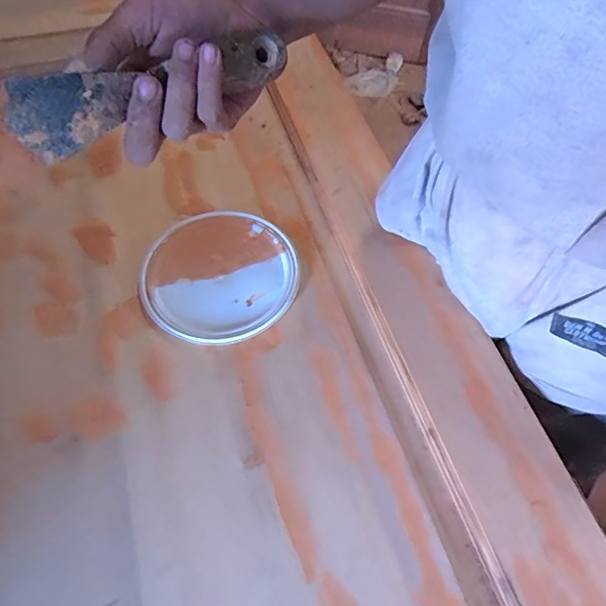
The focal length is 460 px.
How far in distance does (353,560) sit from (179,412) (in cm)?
20.8

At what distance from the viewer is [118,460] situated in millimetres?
429

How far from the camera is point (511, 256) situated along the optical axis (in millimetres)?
366

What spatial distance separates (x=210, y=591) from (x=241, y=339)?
0.23 meters

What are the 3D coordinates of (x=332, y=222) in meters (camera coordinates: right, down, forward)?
(0.038, -0.102, 0.582)

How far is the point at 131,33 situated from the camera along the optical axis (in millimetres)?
261

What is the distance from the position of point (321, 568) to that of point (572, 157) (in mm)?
356

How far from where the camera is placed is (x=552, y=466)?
0.43 metres

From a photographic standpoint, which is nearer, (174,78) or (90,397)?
(174,78)

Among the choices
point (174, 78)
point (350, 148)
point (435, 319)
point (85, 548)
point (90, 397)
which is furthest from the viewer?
point (350, 148)

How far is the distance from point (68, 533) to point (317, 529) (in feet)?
0.71

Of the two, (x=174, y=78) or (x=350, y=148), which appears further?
(x=350, y=148)

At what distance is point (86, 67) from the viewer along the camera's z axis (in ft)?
0.82

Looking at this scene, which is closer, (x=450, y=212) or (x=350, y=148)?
(x=450, y=212)

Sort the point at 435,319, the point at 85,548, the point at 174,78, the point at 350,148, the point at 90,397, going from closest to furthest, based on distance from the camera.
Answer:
the point at 174,78 → the point at 85,548 → the point at 90,397 → the point at 435,319 → the point at 350,148

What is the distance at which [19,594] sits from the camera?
1.254 ft

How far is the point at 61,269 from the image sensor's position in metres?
0.54

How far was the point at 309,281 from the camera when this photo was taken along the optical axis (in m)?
0.54

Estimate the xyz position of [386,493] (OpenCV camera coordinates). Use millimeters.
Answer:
(77, 174, 422)

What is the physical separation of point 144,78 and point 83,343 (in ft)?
1.07

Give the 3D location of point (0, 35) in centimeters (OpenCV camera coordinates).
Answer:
(-48.8, -43.2, 74.5)

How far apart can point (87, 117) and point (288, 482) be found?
1.089 ft

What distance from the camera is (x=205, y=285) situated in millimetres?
528
